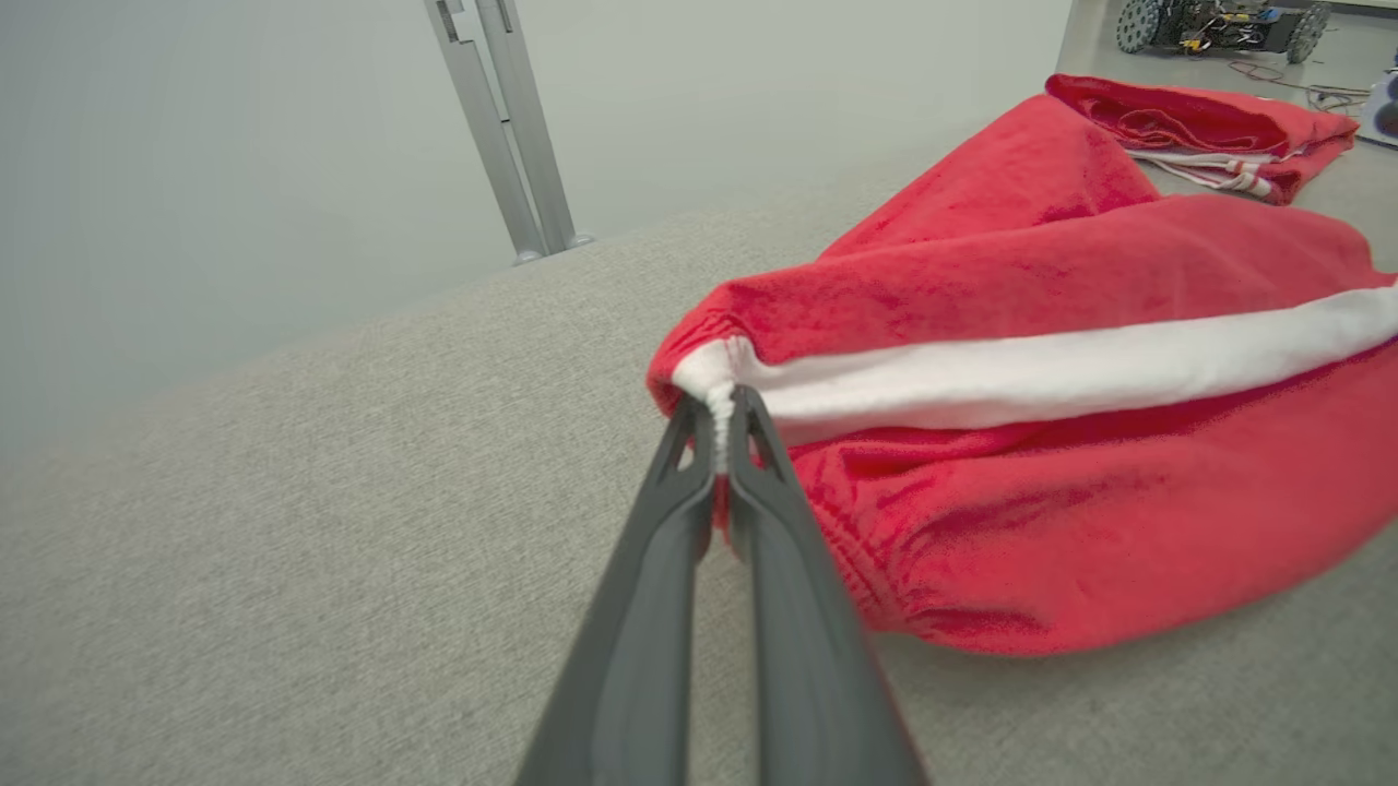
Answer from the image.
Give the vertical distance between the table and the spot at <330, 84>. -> It's 8.9 cm up.
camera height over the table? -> It's 15.1 cm up.
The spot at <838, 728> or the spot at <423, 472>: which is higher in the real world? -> The spot at <838, 728> is higher.
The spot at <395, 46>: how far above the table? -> Its height is 10.6 cm.
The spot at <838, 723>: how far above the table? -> Its height is 9.1 cm.
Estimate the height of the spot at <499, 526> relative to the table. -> It's 0.0 cm up.
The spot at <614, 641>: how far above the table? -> Its height is 9.2 cm.
